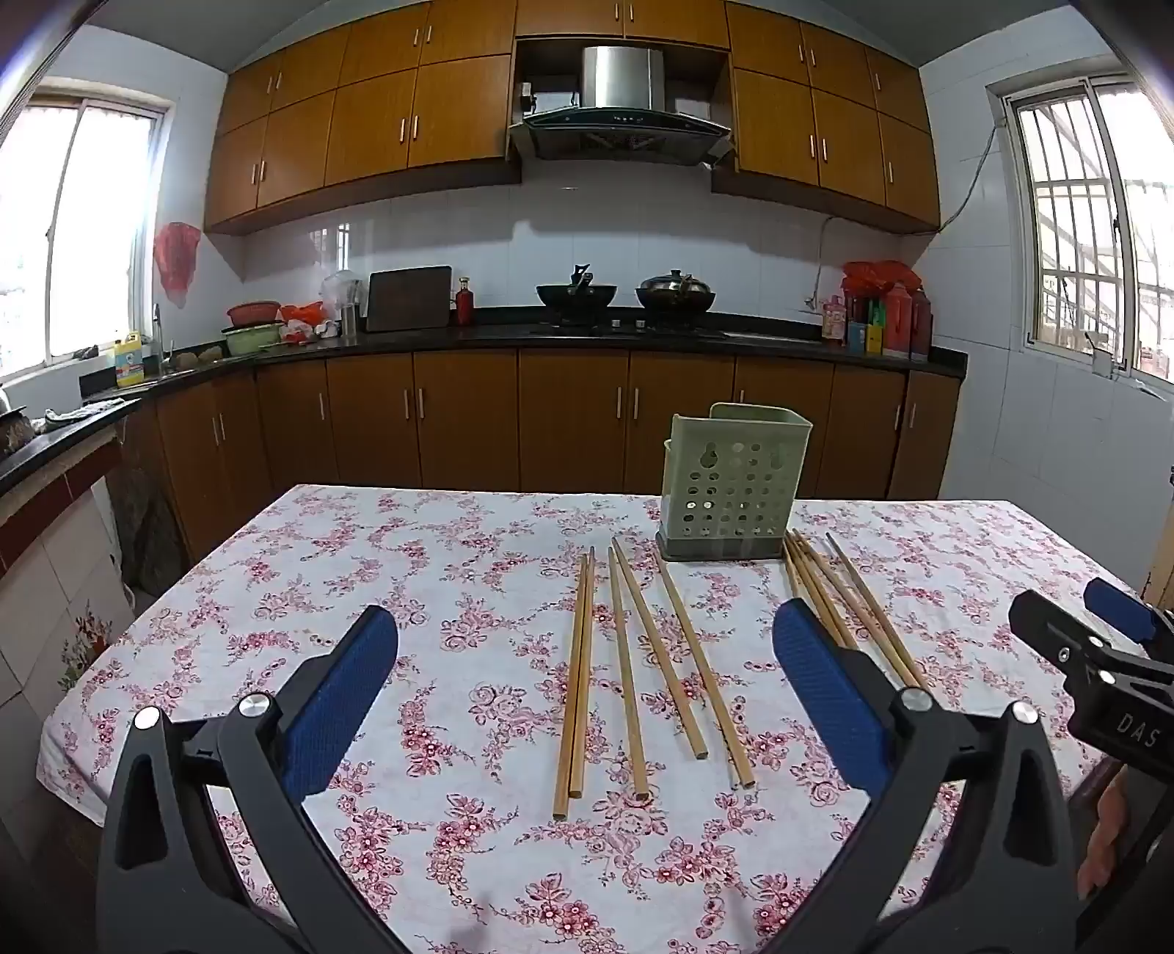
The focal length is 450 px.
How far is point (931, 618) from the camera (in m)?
0.315
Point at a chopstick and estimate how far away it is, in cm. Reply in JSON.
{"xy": [682, 614], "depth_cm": 34.5}
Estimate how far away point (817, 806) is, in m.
0.175
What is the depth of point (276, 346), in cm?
172.1
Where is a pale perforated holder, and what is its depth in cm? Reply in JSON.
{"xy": [735, 461], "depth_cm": 39.3}
